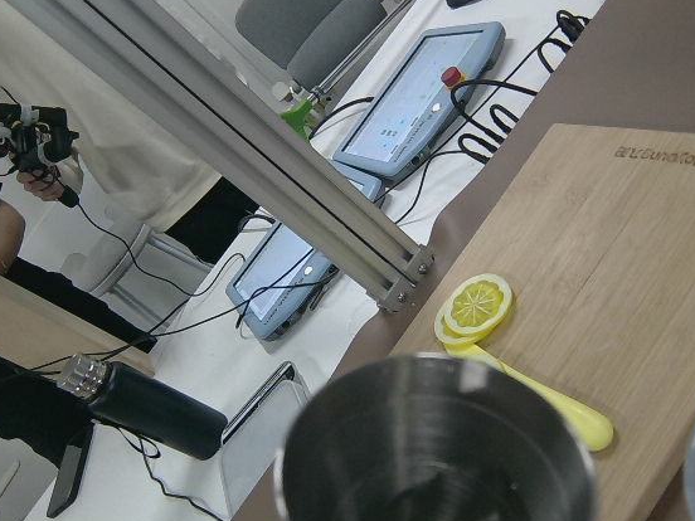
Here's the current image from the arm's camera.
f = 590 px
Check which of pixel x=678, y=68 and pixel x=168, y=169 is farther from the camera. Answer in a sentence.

From the camera's viewpoint, the farther of pixel x=678, y=68 and pixel x=168, y=169 is pixel x=168, y=169.

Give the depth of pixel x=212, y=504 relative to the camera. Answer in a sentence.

Pixel x=212, y=504 appears at a camera distance of 77.1 centimeters.

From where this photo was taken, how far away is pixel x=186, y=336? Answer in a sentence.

The camera sees pixel x=186, y=336 at a depth of 111.2 centimeters.

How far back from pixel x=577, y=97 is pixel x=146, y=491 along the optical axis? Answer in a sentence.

Relative to the camera, pixel x=146, y=491 is deeper than pixel x=577, y=97 by 34.9 centimeters.

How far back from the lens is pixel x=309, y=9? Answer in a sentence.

The distance from the camera to pixel x=309, y=9 is 207.5 centimeters.

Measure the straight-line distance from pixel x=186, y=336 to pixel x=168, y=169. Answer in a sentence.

From pixel x=186, y=336 to pixel x=168, y=169 it is 42.7 centimeters.

